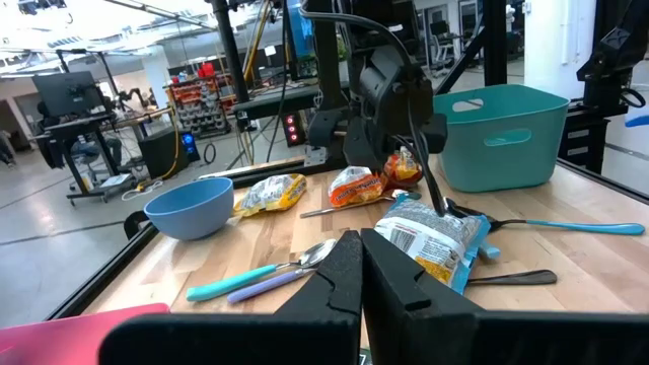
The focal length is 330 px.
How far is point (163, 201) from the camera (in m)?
0.58
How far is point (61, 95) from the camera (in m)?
2.98
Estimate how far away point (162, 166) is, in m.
3.57
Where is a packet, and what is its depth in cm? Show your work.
Pixel: (274, 194)
Opposite edges: (240, 199), (305, 188)
Size in pixels = √((305 − 240)² + (199 − 188)²) = 66 px
True size ≈ 12.2 cm
Depth = focal length × true size ÷ size in pixels = 330 × 12.2 ÷ 66 = 61.0 cm
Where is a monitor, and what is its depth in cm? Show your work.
Pixel: (68, 90)
Opposite edges: (66, 73), (70, 113)
Size in pixels = √((70 − 66)² + (113 − 73)²) = 40 px
True size ≈ 37.7 cm
Depth = focal length × true size ÷ size in pixels = 330 × 37.7 ÷ 40 = 311.0 cm
